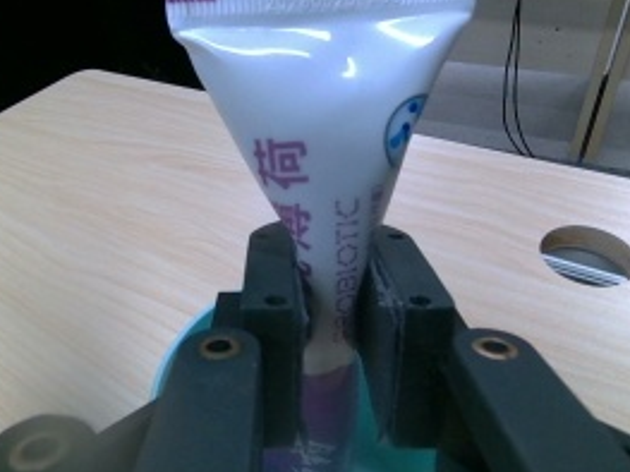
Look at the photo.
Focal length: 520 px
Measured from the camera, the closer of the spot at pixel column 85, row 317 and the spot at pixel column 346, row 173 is the spot at pixel column 346, row 173.
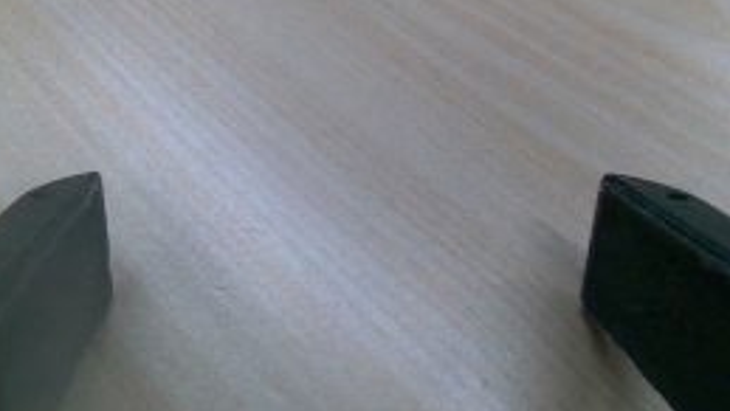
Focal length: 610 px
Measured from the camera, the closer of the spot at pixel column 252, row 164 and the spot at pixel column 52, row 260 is the spot at pixel column 52, row 260.
